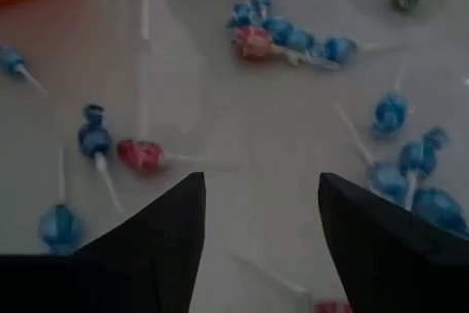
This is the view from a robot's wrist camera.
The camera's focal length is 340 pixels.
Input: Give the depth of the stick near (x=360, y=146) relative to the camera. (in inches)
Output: The stick near (x=360, y=146) has a depth from the camera of 8.8 in.
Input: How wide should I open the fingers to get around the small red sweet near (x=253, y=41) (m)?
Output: For the small red sweet near (x=253, y=41), the width is 0.031 m.
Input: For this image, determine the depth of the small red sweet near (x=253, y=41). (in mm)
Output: Seen from the camera, the small red sweet near (x=253, y=41) lies at a depth of 267 mm.
